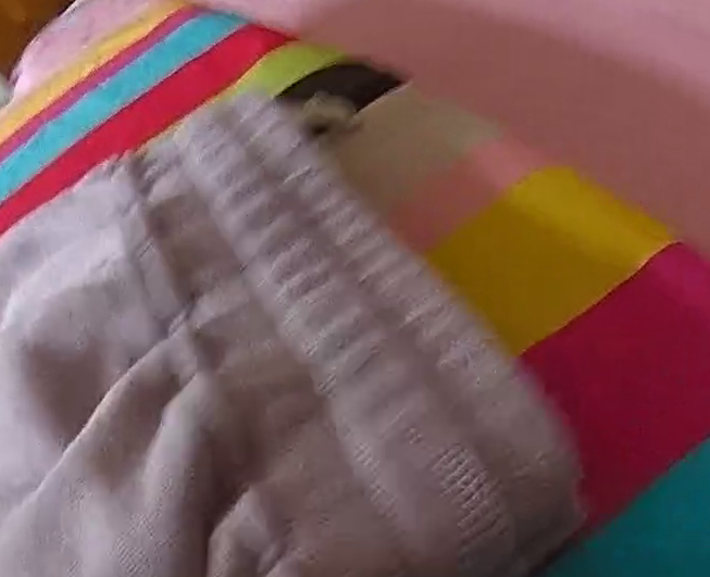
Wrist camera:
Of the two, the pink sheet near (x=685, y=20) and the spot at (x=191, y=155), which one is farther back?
The pink sheet near (x=685, y=20).
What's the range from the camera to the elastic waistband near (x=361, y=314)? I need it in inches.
~5.6 inches.
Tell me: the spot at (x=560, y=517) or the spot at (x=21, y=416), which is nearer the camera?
The spot at (x=560, y=517).
